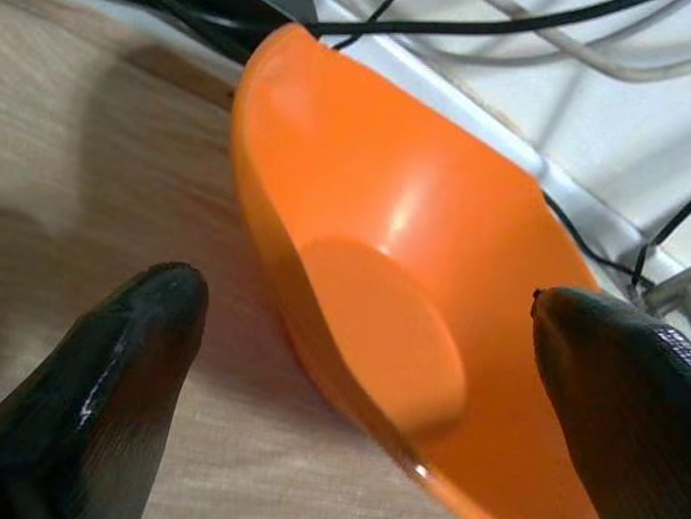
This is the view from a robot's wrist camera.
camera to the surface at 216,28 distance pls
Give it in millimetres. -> The camera is 243 millimetres from the surface at 216,28.
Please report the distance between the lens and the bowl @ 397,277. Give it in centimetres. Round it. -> It's roughly 23 centimetres from the lens.
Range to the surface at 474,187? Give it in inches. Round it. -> That's 10 inches.
